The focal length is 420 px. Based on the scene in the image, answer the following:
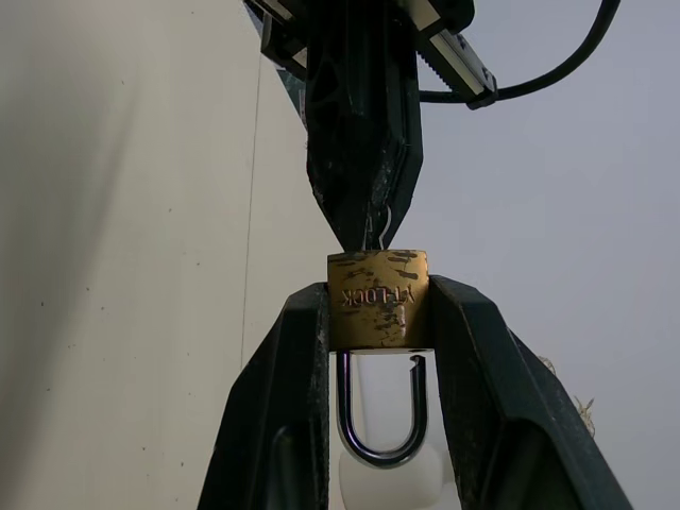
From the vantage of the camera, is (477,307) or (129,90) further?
(129,90)

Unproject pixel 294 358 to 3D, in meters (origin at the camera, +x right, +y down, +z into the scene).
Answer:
(-0.006, 0.017, 0.068)

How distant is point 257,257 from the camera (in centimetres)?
41.1

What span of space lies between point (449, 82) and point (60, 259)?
0.650 ft

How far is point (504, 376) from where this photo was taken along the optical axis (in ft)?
0.21

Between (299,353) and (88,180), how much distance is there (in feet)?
0.73

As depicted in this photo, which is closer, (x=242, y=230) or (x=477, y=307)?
(x=477, y=307)

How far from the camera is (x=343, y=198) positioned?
10.5 cm

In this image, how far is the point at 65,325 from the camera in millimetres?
200

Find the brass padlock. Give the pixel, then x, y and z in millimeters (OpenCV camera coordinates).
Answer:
[377, 301], at (9, 10, 91)

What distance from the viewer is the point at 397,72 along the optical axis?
0.376ft

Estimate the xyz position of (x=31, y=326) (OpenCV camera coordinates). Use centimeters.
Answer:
(-13.5, 3.2, 18.4)

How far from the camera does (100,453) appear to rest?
7.82 inches

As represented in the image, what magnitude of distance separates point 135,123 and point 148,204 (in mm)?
58

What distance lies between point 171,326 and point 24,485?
0.389 ft

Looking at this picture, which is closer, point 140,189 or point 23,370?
point 23,370

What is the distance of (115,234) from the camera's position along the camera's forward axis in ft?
0.81

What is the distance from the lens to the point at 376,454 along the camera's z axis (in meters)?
0.11
